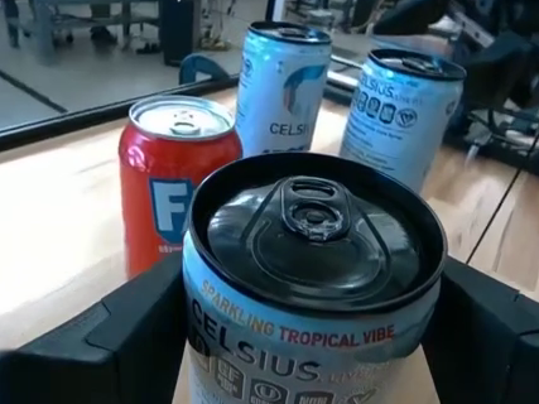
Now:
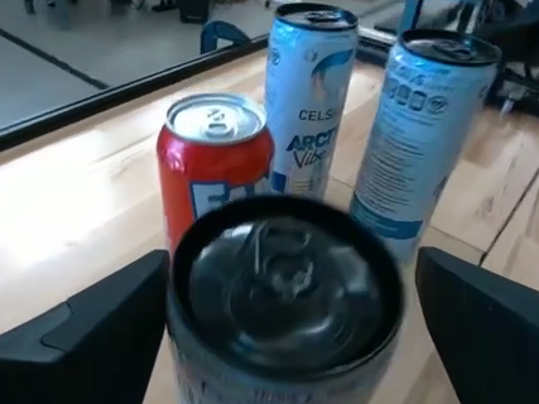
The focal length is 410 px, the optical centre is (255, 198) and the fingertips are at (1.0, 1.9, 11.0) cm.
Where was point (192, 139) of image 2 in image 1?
[156, 134]
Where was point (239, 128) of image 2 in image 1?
[206, 127]
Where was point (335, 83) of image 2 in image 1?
[306, 99]
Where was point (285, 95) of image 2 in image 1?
[257, 107]
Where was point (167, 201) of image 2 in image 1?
[125, 202]
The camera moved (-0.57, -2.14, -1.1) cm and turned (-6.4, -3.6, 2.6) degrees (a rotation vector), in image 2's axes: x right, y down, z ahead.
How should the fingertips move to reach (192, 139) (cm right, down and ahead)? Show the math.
Same point in image 1: (156, 134)
Lens distortion: small
Without the rotation = (156, 134) rotated by (6.4, 3.6, -2.6) degrees = (177, 91)
Parallax in y = 91 - 139 = -48 px
Pixels from centre = 91 - 198 = -107 px
Depth = (focal length × move down - pixels from centre × move ahead) / parallax = (410 × (-2.14) - (-107) × (-1.1)) / (-48) = (-877.4 - 117.7) / (-48) = -995.1 / (-48) = 20.7 cm
Right of the camera = (x - centre x) × depth / focal length = (192 - 255) × 20.7 / 410 = -3.2 cm
Down from the camera = (y - centre y) × depth / focal length = (139 - 198) × 20.7 / 410 = -3.0 cm
From the fingertips = (right, down, depth) - fingertips = (-3.2, -3.0, 20.7) - (1.0, 1.9, 11.0) = (-4.2, -4.9, 9.7) cm
If I closed now, would that point be between the fingertips? no
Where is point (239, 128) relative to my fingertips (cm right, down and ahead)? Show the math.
Same point in image 1: (206, 127)
Lens distortion: small
Without the rotation = (206, 127) rotated by (6.4, 3.6, -2.6) degrees = (227, 81)
Parallax in y = 81 - 128 = -47 px
Pixels from centre = 81 - 198 = -117 px
Depth = (focal length × move down - pixels from centre × move ahead) / parallax = (410 × (-2.14) - (-117) × (-1.1)) / (-47) = (-877.4 - 128.7) / (-47) = -1006.1 / (-47) = 21.4 cm
Right of the camera = (x - centre x) × depth / focal length = (239 - 255) × 21.4 / 410 = -0.8 cm
Down from the camera = (y - centre y) × depth / focal length = (128 - 198) × 21.4 / 410 = -3.7 cm
From the fingertips = (right, down, depth) - fingertips = (-0.8, -3.7, 21.4) - (1.0, 1.9, 11.0) = (-1.8, -5.6, 10.4) cm
If I closed now, would that point be between the fingertips? no
